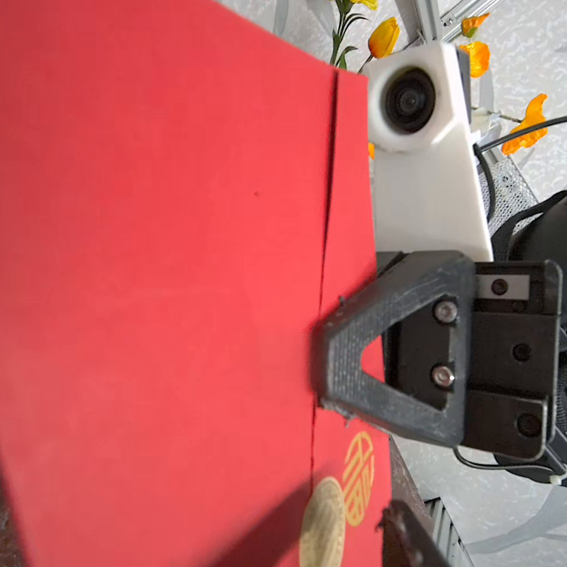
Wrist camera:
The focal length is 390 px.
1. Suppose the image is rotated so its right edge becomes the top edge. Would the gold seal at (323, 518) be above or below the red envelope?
above
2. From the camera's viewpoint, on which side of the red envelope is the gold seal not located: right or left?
left
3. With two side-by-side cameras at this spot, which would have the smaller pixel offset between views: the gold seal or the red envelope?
the gold seal
